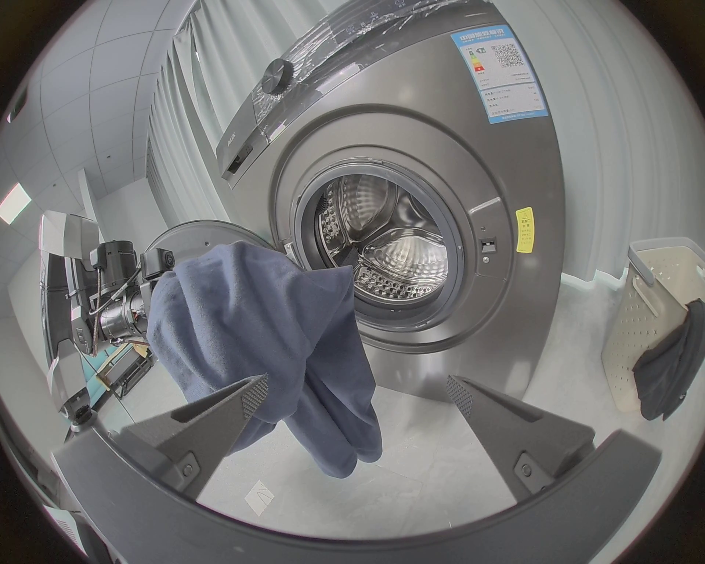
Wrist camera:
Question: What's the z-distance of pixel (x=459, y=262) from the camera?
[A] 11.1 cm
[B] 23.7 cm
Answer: B

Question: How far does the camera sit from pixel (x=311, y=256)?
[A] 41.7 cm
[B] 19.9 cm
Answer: A

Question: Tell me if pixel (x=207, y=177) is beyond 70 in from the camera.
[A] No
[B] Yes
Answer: A

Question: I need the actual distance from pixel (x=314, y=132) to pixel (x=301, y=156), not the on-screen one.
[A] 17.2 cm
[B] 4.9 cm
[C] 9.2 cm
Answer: B

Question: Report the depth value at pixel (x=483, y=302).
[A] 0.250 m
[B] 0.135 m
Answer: A

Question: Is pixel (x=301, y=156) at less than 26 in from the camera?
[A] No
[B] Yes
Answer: B

